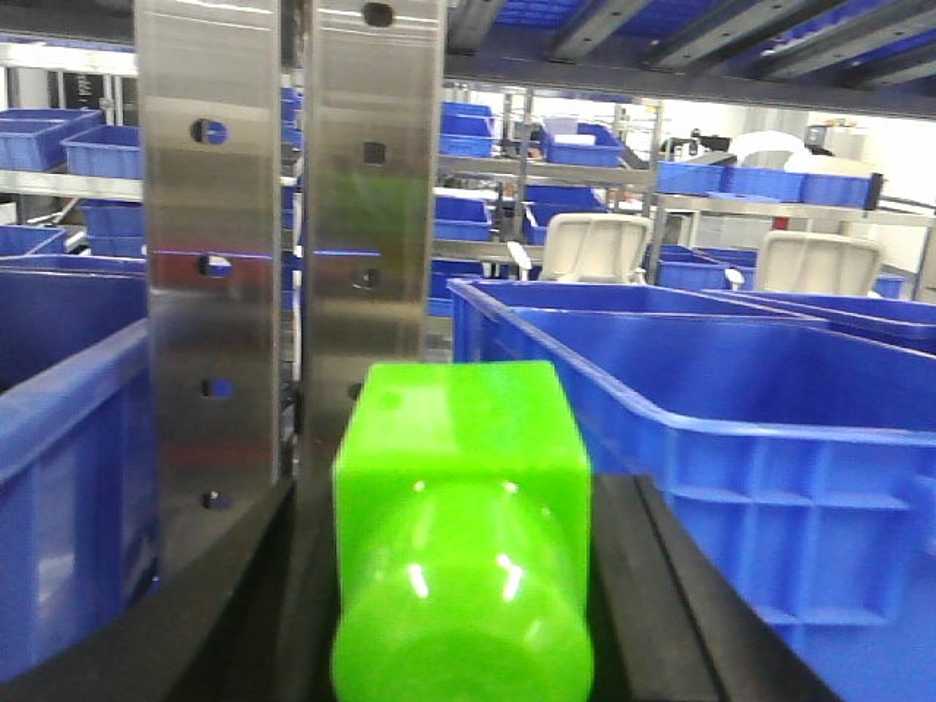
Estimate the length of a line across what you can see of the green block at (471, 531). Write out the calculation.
Actual size ≈ 3.2 cm
Edge pixels: (337, 531), (590, 531)
Apparent size = 590 - 337 = 253 px
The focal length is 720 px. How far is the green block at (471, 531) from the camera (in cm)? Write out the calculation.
Distance from the camera = focal length · actual size / apparent size = 720 · 3.2 / 253 = 9.1 cm
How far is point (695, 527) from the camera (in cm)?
28.8
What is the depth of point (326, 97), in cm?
24.6
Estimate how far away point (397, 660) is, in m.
0.078
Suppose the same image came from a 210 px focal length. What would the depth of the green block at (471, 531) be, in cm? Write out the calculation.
Distance from the camera = focal length · actual size / apparent size = 210 · 3.2 / 253 = 2.7 cm
